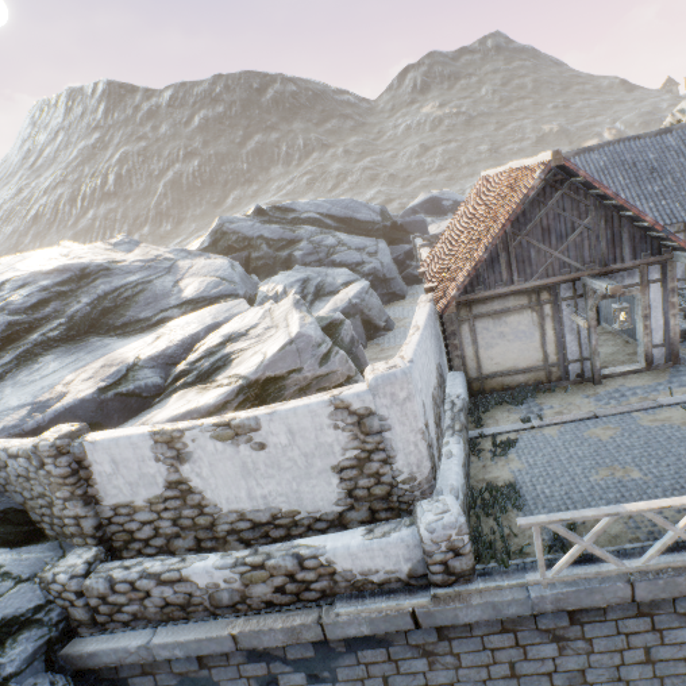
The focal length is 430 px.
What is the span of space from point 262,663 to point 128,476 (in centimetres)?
384

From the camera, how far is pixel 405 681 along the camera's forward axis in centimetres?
710

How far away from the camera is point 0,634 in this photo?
739cm

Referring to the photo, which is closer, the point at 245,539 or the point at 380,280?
the point at 245,539

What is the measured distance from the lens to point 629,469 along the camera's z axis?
26.4ft

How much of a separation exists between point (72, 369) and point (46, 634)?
8.08 meters

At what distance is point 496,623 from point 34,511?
8912 mm

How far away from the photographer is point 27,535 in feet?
30.3

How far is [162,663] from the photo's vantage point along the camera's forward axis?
25.3ft

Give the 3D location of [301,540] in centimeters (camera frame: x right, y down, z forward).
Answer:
(-65, 322, 729)

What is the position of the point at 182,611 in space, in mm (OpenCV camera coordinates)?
(-2618, 4414, 7558)

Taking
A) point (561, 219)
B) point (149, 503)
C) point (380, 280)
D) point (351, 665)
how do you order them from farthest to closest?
point (380, 280)
point (561, 219)
point (149, 503)
point (351, 665)

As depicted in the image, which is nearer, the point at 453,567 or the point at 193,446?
the point at 453,567

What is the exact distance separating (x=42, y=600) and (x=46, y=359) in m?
9.32

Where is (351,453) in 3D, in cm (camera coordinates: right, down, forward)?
(17, 183, 735)

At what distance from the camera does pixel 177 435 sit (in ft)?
25.0

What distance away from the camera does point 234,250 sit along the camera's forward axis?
27830 mm

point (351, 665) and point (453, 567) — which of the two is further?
point (351, 665)

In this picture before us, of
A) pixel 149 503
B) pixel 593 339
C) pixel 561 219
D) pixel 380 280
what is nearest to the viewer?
pixel 149 503

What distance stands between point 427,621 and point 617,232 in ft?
30.5

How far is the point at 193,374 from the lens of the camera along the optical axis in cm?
1274

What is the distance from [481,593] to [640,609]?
2360 millimetres

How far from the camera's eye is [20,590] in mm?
7860
